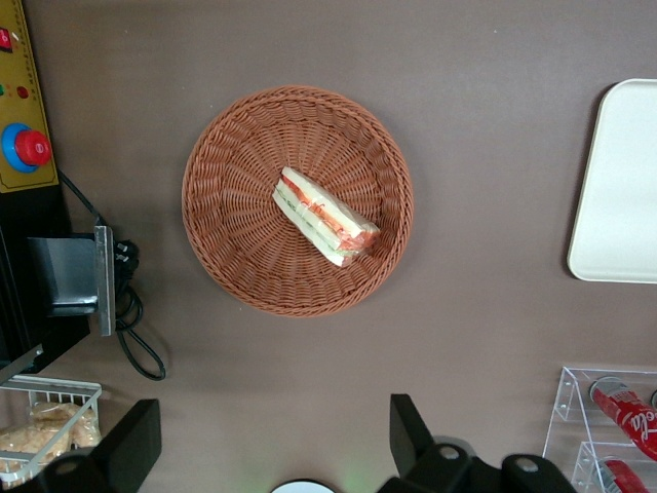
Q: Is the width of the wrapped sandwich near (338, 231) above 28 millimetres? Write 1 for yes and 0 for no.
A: 1
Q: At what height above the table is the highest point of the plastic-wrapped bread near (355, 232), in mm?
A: 119 millimetres.
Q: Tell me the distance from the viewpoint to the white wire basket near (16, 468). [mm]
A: 512 millimetres.
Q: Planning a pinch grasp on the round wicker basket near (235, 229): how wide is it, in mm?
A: 288 millimetres.
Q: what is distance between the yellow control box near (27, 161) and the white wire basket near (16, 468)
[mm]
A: 391 millimetres.
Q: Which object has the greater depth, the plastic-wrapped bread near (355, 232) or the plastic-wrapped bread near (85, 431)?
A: The plastic-wrapped bread near (85, 431).
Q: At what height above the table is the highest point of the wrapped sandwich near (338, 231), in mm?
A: 120 millimetres.
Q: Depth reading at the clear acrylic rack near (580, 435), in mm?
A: 637 millimetres.
